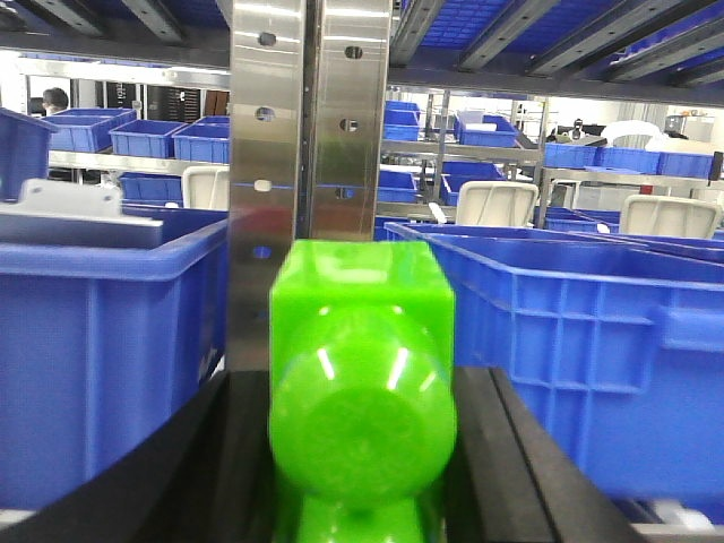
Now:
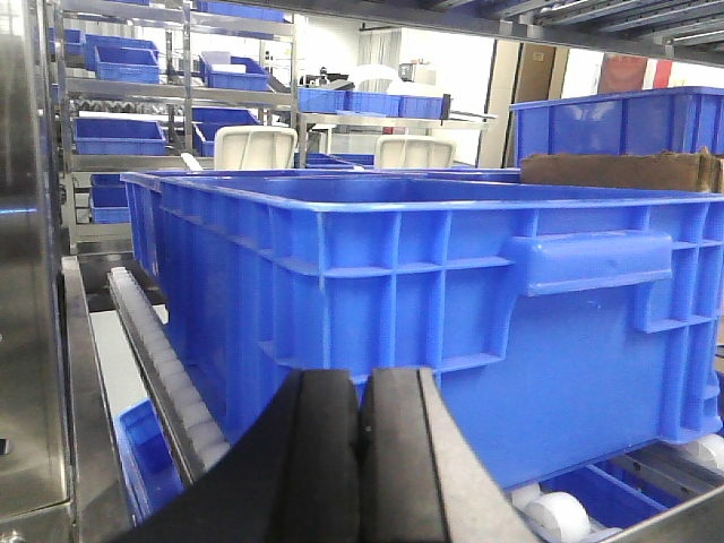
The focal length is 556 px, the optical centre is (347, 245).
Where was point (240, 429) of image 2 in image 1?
hidden
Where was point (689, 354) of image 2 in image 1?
out of view
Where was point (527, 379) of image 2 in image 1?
[670, 413]
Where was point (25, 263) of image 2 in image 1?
hidden
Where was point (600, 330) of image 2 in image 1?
out of view
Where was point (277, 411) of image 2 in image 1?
on the gripper
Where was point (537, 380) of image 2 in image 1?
[680, 416]
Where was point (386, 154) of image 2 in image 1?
[634, 214]
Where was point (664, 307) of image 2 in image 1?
out of view
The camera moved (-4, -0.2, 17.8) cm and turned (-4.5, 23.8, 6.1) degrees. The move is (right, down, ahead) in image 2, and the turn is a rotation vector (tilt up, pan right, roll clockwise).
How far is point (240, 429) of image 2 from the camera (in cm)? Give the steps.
Match in image 1: hidden, so can't triangulate
Depth by eye ≈ 34.4 cm
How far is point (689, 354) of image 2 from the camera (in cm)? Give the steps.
Match in image 1: out of view, so can't triangulate
Depth by eye ≈ 37.8 cm
